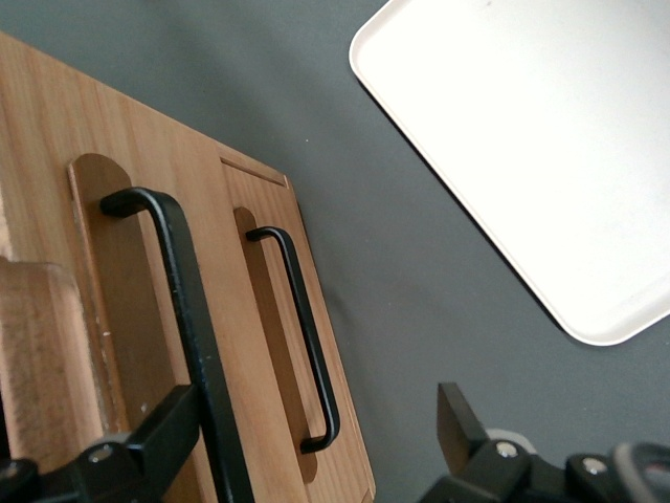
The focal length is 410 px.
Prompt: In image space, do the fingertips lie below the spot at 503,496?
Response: No.

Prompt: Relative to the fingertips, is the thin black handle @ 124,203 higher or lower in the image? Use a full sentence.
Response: The thin black handle @ 124,203 is higher in the image.

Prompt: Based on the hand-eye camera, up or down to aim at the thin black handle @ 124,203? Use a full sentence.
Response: From the wrist cam's viewpoint, getting the tool on the thin black handle @ 124,203 means going up.

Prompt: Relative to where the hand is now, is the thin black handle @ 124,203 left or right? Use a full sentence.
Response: To bring the tool in line with the thin black handle @ 124,203, nudge it left.

